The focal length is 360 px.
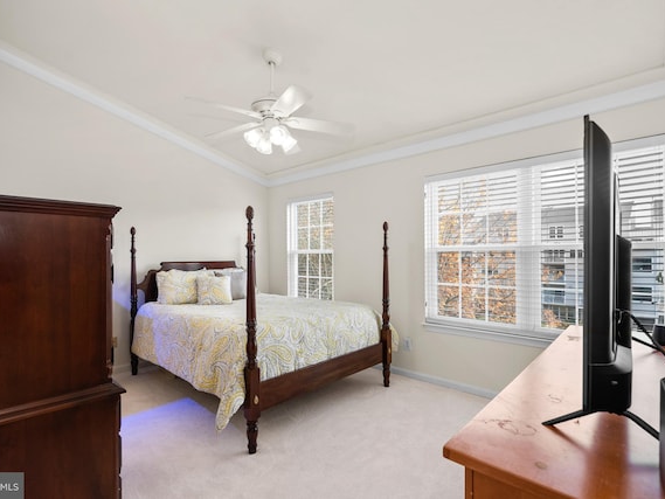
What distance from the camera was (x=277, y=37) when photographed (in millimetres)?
2460

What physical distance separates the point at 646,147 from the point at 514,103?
0.90 meters

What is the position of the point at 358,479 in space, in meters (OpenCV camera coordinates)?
(0.14, 1.28, 2.03)

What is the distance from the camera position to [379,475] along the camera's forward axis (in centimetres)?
208

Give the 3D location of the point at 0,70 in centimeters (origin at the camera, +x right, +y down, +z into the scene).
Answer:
(-292, -157, 308)

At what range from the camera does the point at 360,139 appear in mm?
3776

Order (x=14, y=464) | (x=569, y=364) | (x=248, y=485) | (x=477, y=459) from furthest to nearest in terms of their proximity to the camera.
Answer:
1. (x=248, y=485)
2. (x=569, y=364)
3. (x=14, y=464)
4. (x=477, y=459)

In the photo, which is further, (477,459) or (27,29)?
(27,29)

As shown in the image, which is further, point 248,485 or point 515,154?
point 515,154

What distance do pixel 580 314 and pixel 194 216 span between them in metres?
3.99

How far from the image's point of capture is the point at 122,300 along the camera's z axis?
12.5 feet

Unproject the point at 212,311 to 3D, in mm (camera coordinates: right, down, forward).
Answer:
(-1086, 557, 3232)

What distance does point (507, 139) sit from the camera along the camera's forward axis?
3.09m

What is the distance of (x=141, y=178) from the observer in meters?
3.97

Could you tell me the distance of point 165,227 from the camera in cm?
414

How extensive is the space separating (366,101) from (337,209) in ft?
4.79

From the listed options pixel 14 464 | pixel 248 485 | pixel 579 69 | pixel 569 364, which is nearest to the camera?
pixel 14 464

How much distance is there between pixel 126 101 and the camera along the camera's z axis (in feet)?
12.1

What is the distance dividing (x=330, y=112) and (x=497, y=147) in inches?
58.0

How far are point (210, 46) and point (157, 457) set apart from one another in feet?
9.29

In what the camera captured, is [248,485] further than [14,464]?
Yes

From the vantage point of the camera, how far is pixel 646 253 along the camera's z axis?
2518 mm

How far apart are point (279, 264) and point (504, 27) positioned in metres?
3.69
